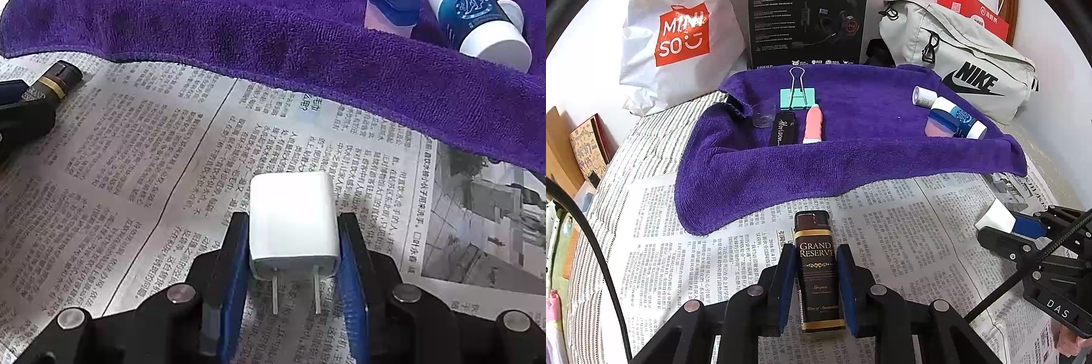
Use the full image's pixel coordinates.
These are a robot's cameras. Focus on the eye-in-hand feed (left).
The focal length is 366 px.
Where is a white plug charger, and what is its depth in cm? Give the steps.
Position in the image: (294, 225)
Opposite edges: (249, 245), (339, 241)
Size in the image = √((339 - 249)² + (245 - 241)²) = 90 px
True size ≈ 2.6 cm
Depth = focal length × true size / size in the image = 366 × 2.6 / 90 = 10.6 cm
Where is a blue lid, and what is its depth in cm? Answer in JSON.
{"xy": [392, 3], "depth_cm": 15.7}
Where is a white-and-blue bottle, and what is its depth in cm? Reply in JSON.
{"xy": [479, 16], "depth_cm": 15.5}
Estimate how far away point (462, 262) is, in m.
0.118
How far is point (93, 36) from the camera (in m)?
0.185
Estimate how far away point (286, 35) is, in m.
0.149
